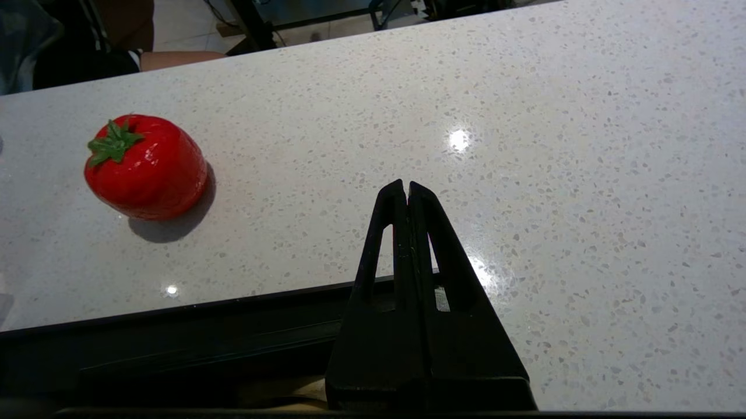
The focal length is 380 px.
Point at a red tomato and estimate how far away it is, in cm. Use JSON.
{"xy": [145, 166], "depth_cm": 24.8}
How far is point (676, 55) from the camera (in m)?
0.26
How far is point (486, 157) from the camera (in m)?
0.26
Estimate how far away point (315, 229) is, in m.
0.27
